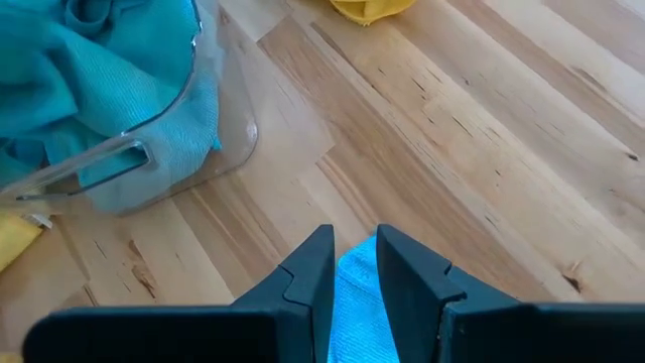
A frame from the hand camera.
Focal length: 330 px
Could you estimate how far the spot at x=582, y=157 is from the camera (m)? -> Around 0.212 metres.
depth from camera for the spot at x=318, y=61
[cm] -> Around 26.3 centimetres.
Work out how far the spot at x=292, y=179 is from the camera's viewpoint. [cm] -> Around 24.4 centimetres.
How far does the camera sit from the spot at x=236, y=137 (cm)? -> Around 26.1 centimetres.
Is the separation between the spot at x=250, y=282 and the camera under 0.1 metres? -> Nope.
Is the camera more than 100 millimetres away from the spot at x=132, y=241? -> Yep.
